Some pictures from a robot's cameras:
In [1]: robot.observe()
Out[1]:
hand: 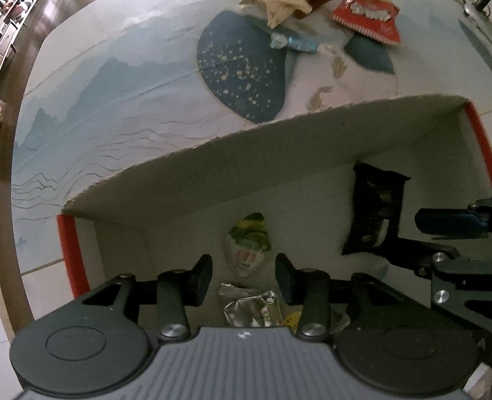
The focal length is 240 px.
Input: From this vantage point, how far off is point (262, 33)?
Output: 23.4 centimetres.
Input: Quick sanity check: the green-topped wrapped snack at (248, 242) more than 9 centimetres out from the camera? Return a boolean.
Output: True
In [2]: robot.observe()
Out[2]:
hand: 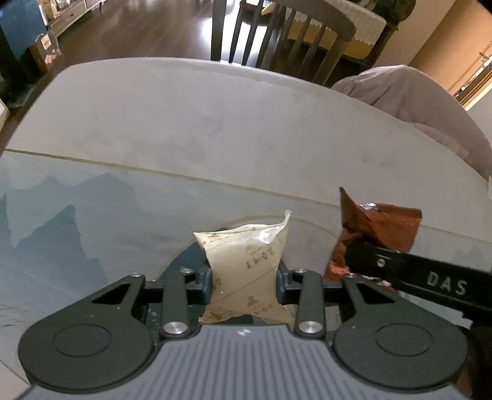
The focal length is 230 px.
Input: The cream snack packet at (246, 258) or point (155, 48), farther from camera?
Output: Point (155, 48).
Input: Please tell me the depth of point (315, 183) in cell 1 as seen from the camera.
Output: 20.2 centimetres.
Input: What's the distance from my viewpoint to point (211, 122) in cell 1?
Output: 21.7 centimetres.
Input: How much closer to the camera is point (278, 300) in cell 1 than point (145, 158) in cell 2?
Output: 3.7 centimetres.
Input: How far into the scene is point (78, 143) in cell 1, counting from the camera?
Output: 21.9 centimetres.
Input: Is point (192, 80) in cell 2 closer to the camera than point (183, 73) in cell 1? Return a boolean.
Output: False
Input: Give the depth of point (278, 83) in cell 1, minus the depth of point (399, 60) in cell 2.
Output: -104.8 centimetres.
